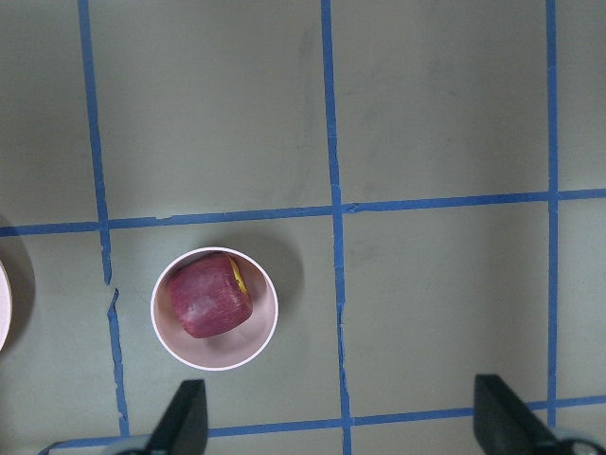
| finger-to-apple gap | 265 mm |
